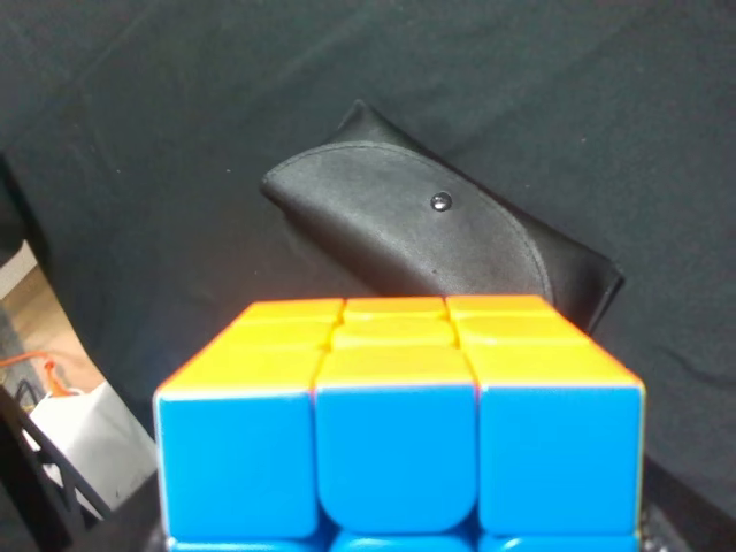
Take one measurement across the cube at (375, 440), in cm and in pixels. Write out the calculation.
True size ≈ 1.9 cm
Endpoints: (318, 442), (475, 438)
Size in pixels = sqrt((475 - 318)^2 + (442 - 438)^2) = 157 px
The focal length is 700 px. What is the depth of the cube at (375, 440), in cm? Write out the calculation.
Distance = focal length * true size / size in pixels = 700 * 1.9 / 157 = 8.5 cm
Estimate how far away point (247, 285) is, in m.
0.398
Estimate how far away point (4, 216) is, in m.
0.438
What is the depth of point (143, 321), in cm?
42.2
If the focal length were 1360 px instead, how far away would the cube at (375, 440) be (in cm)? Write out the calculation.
Distance = focal length * true size / size in pixels = 1360 * 1.9 / 157 = 16.5 cm
